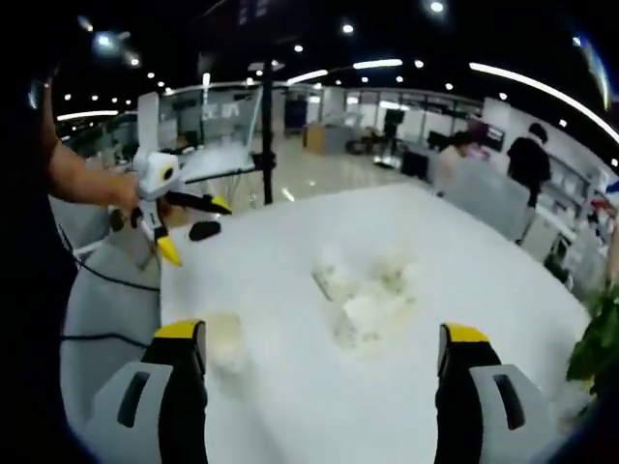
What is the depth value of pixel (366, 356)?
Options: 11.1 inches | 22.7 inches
11.1 inches

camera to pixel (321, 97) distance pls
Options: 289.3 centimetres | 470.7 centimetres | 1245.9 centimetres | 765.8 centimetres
470.7 centimetres

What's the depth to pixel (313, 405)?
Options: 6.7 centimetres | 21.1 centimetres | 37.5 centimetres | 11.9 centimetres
21.1 centimetres

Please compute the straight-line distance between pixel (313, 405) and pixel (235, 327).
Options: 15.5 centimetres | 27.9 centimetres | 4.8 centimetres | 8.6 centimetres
15.5 centimetres

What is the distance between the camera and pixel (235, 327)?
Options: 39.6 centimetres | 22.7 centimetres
22.7 centimetres

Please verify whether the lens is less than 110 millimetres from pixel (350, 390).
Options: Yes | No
No

